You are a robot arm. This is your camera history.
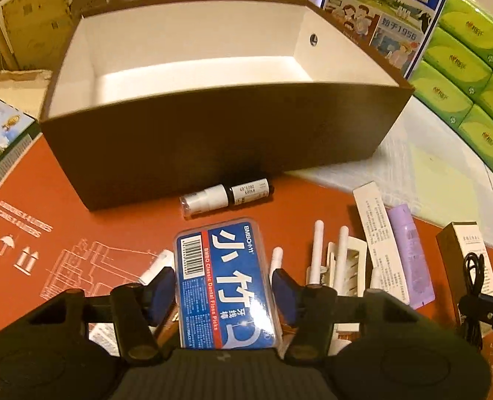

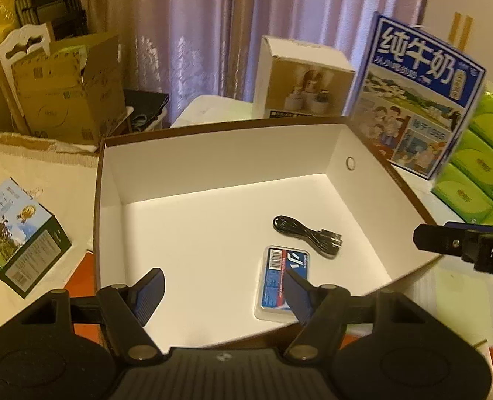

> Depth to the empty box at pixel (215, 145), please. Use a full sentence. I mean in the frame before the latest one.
The camera is separated from the empty box at pixel (215, 145) by 217 millimetres.
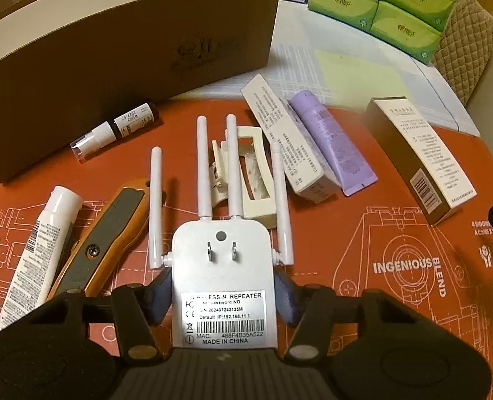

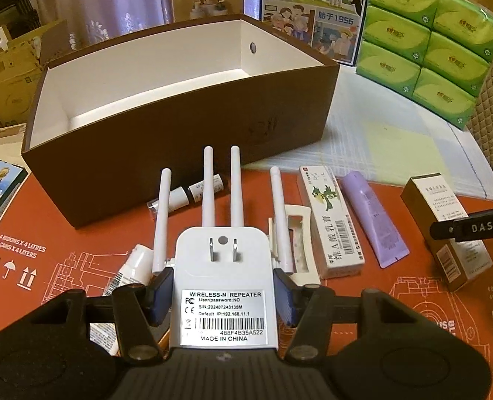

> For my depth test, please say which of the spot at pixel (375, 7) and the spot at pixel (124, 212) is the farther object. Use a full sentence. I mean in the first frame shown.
From the camera's viewpoint, the farther of the spot at pixel (375, 7) and the spot at pixel (124, 212) is the spot at pixel (375, 7).
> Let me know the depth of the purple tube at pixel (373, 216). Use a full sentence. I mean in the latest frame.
Along the camera's viewing axis, the purple tube at pixel (373, 216) is 274 millimetres out.
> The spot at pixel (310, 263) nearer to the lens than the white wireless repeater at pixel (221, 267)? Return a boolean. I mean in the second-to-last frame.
False
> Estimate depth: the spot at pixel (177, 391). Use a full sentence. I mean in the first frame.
The spot at pixel (177, 391) appears at a camera distance of 46 millimetres.
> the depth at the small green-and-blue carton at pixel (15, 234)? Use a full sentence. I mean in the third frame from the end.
The small green-and-blue carton at pixel (15, 234) sits 458 millimetres from the camera.
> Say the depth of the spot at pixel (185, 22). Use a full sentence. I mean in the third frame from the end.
Looking through the camera, the spot at pixel (185, 22) is about 1202 millimetres away.
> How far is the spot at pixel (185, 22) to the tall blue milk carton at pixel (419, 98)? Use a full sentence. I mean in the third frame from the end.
As the crow flies, the spot at pixel (185, 22) to the tall blue milk carton at pixel (419, 98) is 1259 millimetres.
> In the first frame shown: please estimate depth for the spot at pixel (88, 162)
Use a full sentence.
Seen from the camera, the spot at pixel (88, 162) lies at a depth of 183 millimetres.
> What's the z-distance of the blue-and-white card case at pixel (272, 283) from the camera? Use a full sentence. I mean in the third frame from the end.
The depth of the blue-and-white card case at pixel (272, 283) is 287 millimetres.
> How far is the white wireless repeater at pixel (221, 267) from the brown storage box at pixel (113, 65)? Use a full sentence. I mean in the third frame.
The distance of the white wireless repeater at pixel (221, 267) from the brown storage box at pixel (113, 65) is about 188 millimetres.
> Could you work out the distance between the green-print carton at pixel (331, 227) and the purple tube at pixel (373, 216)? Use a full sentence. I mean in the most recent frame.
The real-world distance between the green-print carton at pixel (331, 227) and the purple tube at pixel (373, 216) is approximately 60 millimetres.
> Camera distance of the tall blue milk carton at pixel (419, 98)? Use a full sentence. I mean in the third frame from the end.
The tall blue milk carton at pixel (419, 98) has a depth from the camera of 406 millimetres.
